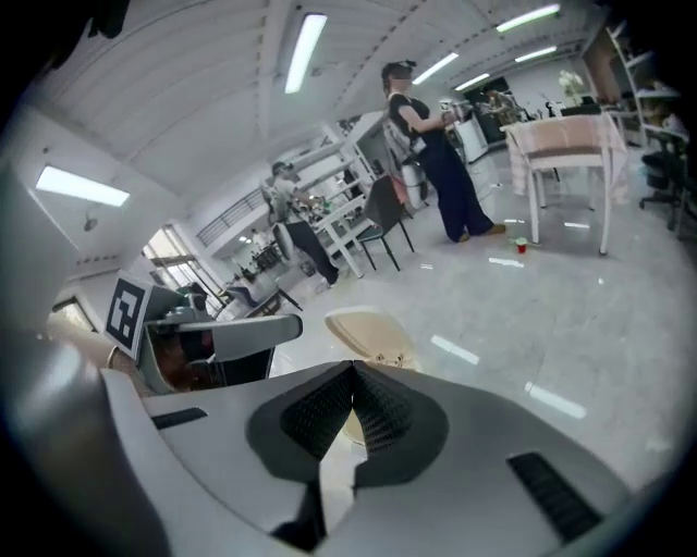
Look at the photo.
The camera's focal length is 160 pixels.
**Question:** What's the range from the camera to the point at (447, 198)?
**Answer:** 1.1 m

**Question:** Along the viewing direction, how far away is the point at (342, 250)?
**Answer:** 1.7 m

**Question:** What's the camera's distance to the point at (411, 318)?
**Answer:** 1.0 m

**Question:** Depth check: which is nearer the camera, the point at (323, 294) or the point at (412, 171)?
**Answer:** the point at (412, 171)

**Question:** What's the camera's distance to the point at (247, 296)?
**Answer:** 1.7 m

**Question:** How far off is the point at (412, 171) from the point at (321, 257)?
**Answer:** 1.3 m

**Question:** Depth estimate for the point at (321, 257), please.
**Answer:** 2.0 m

